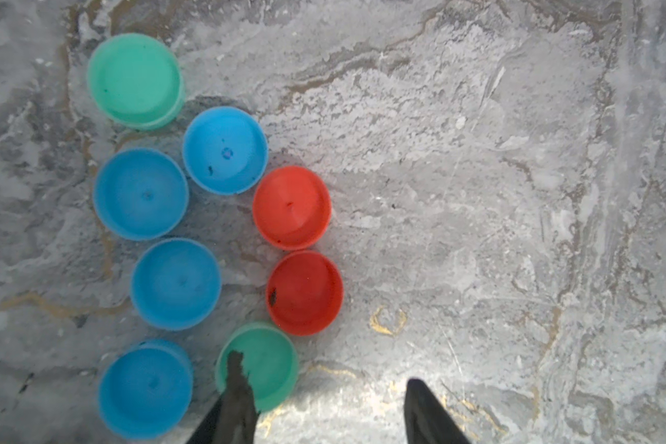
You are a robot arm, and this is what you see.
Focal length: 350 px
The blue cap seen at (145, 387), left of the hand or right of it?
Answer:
Left.
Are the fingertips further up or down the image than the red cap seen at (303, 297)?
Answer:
Down.
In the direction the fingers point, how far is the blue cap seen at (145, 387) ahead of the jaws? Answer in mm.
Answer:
9 millimeters.
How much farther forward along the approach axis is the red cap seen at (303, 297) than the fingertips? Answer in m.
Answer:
0.031 meters.
